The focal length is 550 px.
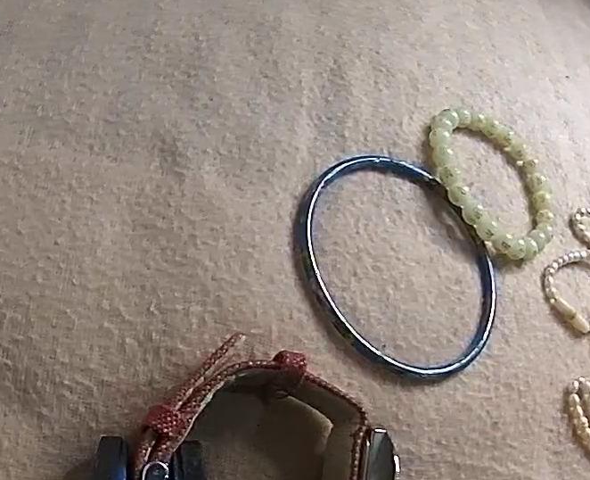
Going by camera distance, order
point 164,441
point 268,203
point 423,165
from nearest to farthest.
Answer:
point 164,441, point 268,203, point 423,165

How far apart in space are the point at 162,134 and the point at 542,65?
0.672ft

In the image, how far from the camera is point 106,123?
147mm

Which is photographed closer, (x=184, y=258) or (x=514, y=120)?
(x=184, y=258)

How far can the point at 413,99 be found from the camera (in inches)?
7.78

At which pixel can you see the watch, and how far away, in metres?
[331,458], 0.124 metres

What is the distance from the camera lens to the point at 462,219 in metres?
0.181

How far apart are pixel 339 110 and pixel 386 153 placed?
0.021 m

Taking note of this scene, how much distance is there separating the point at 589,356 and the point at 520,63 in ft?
0.453

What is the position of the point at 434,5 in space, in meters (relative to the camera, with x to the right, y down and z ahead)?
(0.070, -0.108, 0.235)

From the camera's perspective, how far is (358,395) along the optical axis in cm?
14.1

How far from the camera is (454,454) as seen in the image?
0.145 m

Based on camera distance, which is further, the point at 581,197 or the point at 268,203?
the point at 581,197

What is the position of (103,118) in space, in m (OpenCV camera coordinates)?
(-0.053, -0.036, 0.147)

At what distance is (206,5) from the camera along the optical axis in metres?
0.181

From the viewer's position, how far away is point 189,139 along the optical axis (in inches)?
6.06

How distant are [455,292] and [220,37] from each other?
0.365 feet

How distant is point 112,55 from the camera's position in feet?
0.517
